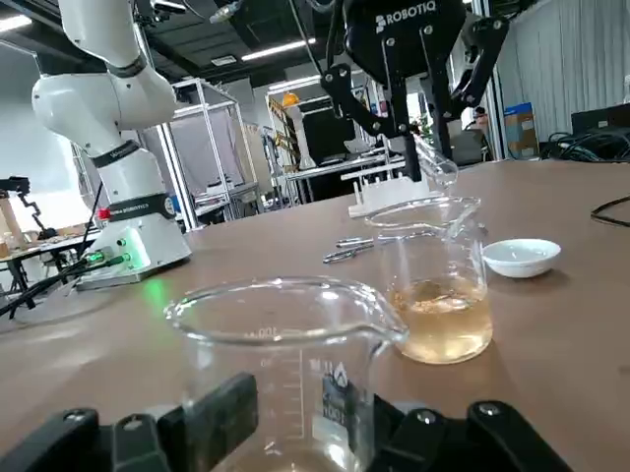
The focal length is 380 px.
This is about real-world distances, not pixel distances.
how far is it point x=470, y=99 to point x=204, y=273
507 mm.

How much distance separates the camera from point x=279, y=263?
614 mm.

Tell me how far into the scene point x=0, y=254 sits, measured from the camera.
2491 mm.

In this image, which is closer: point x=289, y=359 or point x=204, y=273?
Point x=289, y=359.

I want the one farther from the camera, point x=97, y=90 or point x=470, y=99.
Point x=97, y=90.

